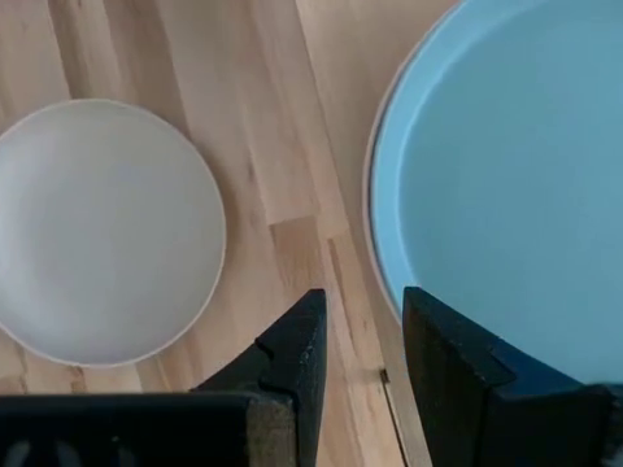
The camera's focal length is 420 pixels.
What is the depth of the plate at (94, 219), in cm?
31.7
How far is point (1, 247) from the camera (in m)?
0.33
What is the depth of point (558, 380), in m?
0.06
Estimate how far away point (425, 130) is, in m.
0.16
